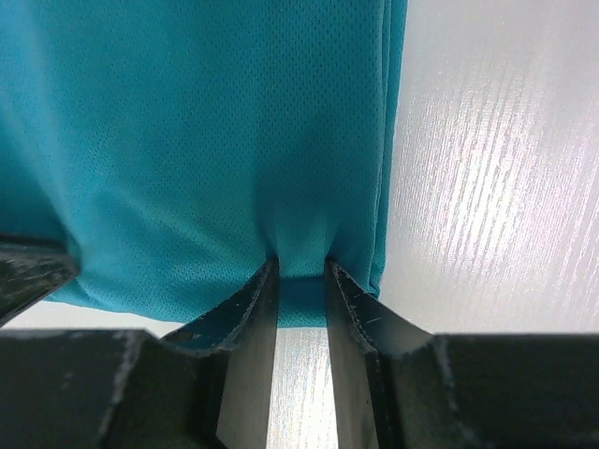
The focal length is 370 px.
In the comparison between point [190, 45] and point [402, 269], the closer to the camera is point [190, 45].
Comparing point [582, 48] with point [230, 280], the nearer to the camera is point [582, 48].
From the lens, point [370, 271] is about 15cm away.
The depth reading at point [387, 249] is 15cm.
